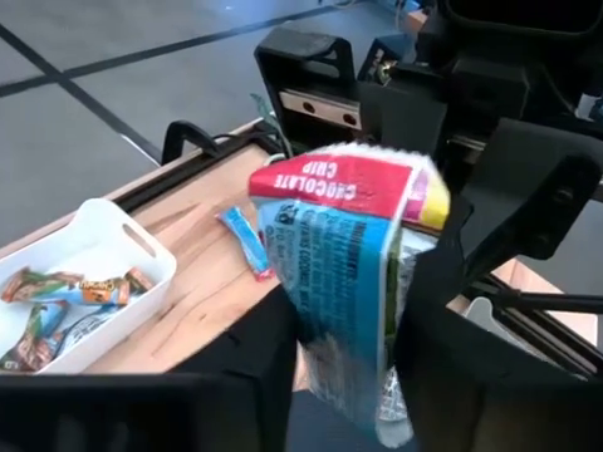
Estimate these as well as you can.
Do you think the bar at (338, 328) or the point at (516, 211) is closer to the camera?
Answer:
The bar at (338, 328), it seems.
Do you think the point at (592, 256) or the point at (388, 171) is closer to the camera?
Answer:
The point at (388, 171), it seems.
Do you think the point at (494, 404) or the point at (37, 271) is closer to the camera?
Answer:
The point at (494, 404), it seems.
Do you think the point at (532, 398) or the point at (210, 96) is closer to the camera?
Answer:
The point at (532, 398), it seems.
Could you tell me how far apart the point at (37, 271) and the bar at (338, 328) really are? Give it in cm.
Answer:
My estimate is 48.2 cm.
